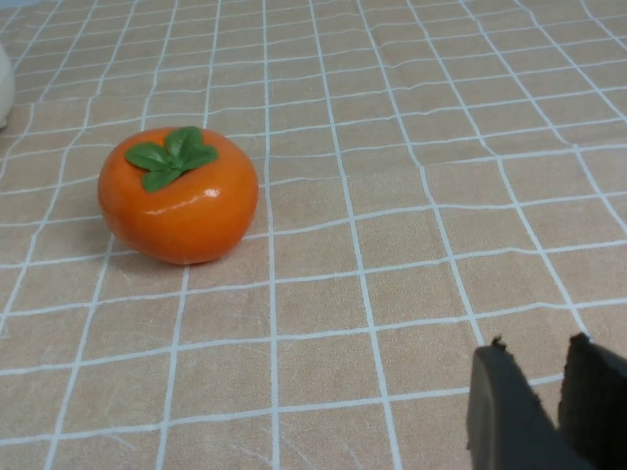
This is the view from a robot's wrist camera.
Pixel (589, 431) appears at a camera distance of 10 cm.
The camera's distance to pixel (333, 20) comes out to 57 cm.
The camera sees pixel (616, 39) at a depth of 48 cm.
Along the viewing axis, pixel (142, 113) lies beyond pixel (296, 376) by 20 cm.
Pixel (533, 423) lies at roughly 9 cm from the camera.
